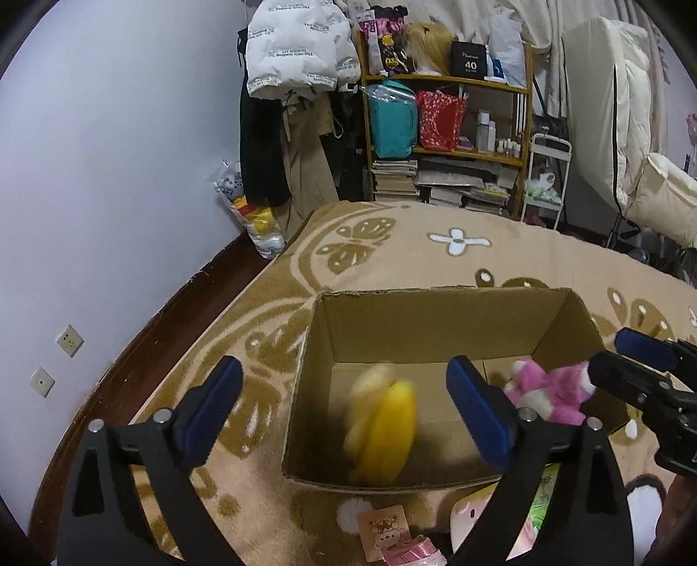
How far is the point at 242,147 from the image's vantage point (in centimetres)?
91.1

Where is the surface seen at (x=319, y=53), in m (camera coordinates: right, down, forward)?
(-0.078, -0.724, 0.610)

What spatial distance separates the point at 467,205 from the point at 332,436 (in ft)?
3.842

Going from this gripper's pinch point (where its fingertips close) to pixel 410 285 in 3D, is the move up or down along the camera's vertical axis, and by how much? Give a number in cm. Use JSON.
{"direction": "up", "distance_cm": 3.2}

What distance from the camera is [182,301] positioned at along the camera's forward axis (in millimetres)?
1005

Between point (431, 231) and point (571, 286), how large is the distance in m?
0.281

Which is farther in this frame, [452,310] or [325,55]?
[325,55]

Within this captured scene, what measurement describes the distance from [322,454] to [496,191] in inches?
47.85

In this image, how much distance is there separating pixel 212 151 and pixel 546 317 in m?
1.241

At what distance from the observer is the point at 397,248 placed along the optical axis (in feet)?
1.437

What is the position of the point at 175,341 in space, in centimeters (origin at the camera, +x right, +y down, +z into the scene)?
(-69.7, 23.7, 93.2)

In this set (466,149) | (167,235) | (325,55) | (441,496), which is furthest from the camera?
(466,149)

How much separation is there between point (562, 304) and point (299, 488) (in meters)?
0.304

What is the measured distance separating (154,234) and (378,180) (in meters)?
0.958

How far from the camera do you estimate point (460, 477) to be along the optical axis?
17.9cm

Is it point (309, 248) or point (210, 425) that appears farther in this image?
point (309, 248)

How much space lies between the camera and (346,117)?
1076mm

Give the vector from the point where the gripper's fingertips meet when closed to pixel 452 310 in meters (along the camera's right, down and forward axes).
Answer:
(0.093, -0.012, 0.087)

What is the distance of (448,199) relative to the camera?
1.102m

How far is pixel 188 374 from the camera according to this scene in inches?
11.74

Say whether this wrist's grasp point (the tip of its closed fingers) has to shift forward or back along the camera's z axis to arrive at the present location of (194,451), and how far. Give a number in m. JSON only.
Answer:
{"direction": "back", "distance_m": 0.073}

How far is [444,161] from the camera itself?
1.038m

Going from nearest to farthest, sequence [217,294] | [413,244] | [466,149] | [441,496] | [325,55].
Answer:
1. [441,496]
2. [413,244]
3. [325,55]
4. [466,149]
5. [217,294]

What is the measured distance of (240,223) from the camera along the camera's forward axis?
1253 mm

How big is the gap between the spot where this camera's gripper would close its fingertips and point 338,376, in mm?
156

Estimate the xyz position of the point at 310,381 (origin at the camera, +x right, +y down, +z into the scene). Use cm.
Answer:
(-2.4, 6.9, 18.2)

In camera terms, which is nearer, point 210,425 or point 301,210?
point 210,425
